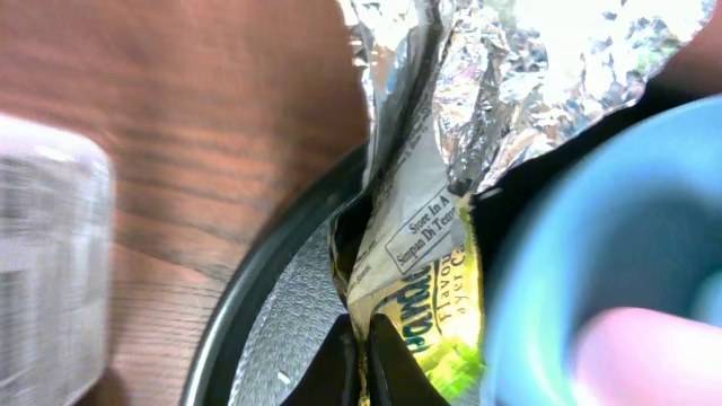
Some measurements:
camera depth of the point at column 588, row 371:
16.2 cm.
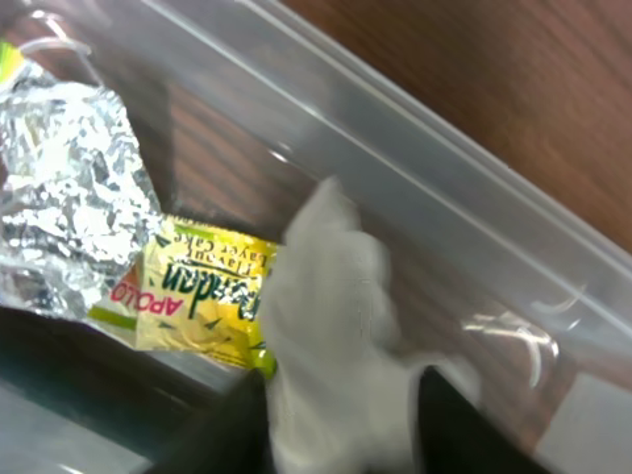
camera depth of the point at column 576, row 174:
22.1 cm.
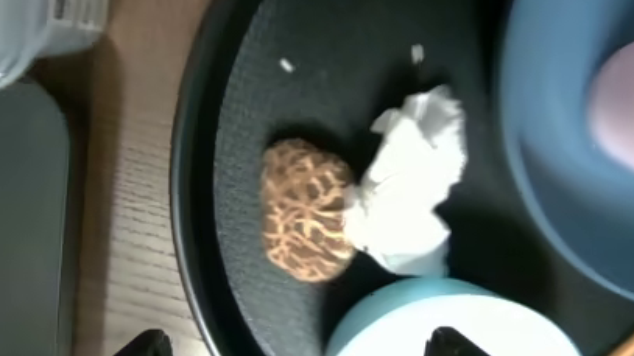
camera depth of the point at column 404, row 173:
19.5 cm.
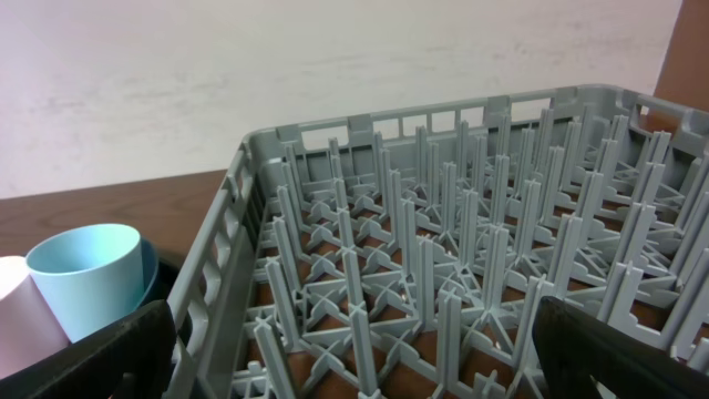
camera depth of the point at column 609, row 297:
25.7 cm.
